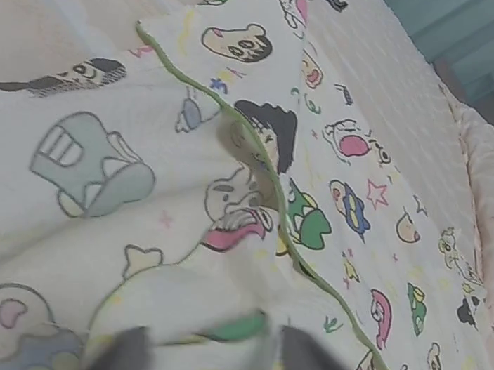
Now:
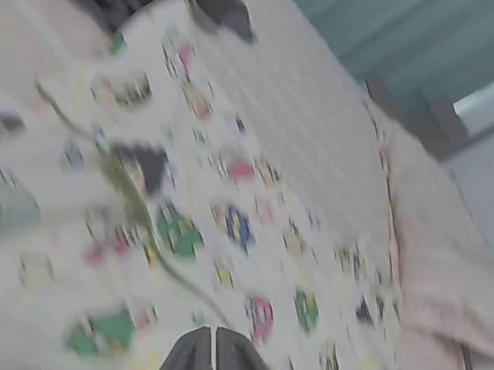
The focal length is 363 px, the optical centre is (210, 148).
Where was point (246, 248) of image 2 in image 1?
[363, 237]
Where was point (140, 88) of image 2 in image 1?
[259, 40]
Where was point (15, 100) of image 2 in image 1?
[111, 42]
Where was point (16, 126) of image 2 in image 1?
[116, 71]
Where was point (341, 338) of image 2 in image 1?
[445, 340]
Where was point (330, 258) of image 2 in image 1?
[436, 250]
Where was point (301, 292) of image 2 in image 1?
[412, 288]
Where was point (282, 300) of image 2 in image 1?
[397, 297]
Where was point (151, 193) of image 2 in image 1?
[283, 166]
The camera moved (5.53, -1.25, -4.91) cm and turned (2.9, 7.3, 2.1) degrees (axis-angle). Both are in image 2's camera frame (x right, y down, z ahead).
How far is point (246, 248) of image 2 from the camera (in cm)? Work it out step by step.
In image 1: (363, 237)
Lens distortion: too large to triangulate
Depth by eye ≈ 32.9 cm
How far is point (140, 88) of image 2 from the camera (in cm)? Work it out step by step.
In image 1: (259, 40)
Lens distortion: small
With the camera's turn undone = (259, 40) rotated by (-2.9, -7.3, -2.1) degrees = (209, 60)
Disparity in x = 209 - 140 = 69 px
Pixels from centre = 209 - 210 = -1 px
Depth = (focal length · move right - pixels from centre · move ahead) / disparity = (363 · 5.53 - (-1) · (-4.91)) / 69 = (2007.39 - 4.91) / 69 = 2002.48 / 69 = 29.0 cm
